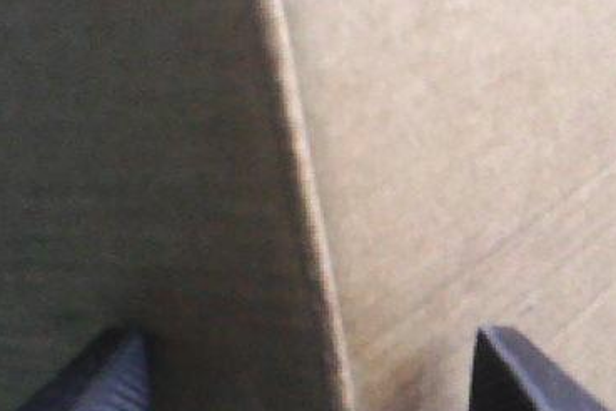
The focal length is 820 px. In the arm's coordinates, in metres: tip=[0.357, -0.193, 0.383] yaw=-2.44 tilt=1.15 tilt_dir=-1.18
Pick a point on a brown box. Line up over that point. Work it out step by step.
Brown box: at (481, 60)
Going straight down, the gripper lands at: (319, 386)
Offset right in the image ≈ 0.008 m
Offset up in the image ≈ 0.040 m
Image right, in the arm's axes = (cos(yaw), sin(yaw)) = (cos(-2.44), sin(-2.44)) = (-0.764, -0.645)
Image up, in the arm's axes = (-sin(yaw), cos(yaw)) = (0.645, -0.764)
Move = offset right × image right + offset up × image up = 0.008 × (-0.764, -0.645) + 0.040 × (0.645, -0.764) = (0.020, -0.036) m
New position = tip + move = (0.357, -0.193) + (0.020, -0.036) = (0.377, -0.229) m
Distance to move = √(0.020² + (-0.036)²) = 0.041 m
Lined up already (within 0.02 m)? 0.041 ≥ 0.02, so no
